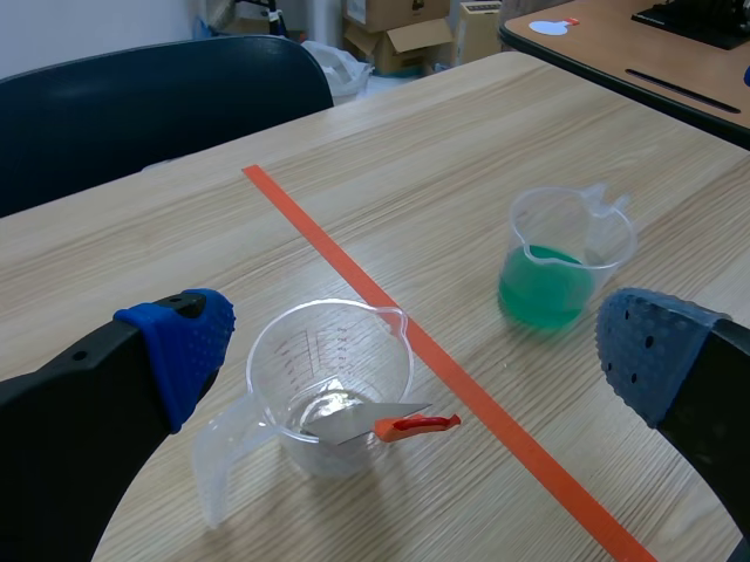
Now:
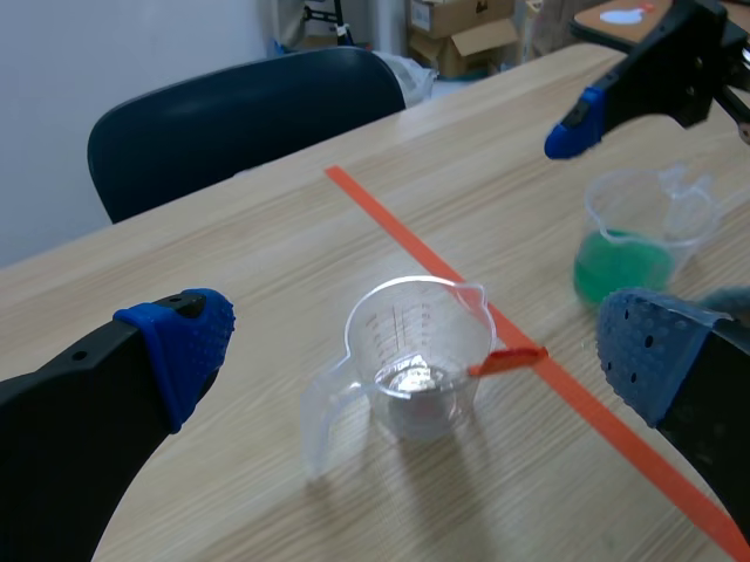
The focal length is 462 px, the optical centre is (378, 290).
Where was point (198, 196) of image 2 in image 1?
[96, 192]
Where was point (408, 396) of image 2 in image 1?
[316, 440]
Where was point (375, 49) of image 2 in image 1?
[309, 39]
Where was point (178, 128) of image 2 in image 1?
[73, 113]
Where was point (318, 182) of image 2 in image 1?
[235, 182]
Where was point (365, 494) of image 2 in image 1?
[271, 540]
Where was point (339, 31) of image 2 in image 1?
[271, 16]
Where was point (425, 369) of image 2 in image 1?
[343, 394]
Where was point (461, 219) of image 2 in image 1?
[386, 228]
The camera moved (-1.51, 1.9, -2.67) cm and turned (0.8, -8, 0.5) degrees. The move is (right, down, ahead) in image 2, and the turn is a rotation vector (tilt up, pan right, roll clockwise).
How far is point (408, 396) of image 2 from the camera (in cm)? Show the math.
Match in image 1: (316, 440)
Lens distortion: small
With the camera's turn undone = (316, 440) rotated by (-0.8, 8, -0.5) degrees = (382, 446)
Parallax in y = 446 - 396 = 50 px
Pixels from centre = 446 - 290 = 156 px
Depth = (focal length * move down - pixels from centre * move ahead) / parallax = (462 * 1.9 - 156 * (-2.67)) / 50 = (877.8 - (-416.52)) / 50 = 1294.32 / 50 = 25.9 cm
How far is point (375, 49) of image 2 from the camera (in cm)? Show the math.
Match in image 1: (309, 39)
Lens distortion: small
With the camera's turn undone = (309, 39) rotated by (-0.8, 8, -0.5) degrees = (372, 50)
Parallax in x = 372 - 375 = -3 px, too small to triangulate
Depth by eye ~ 235.0 cm
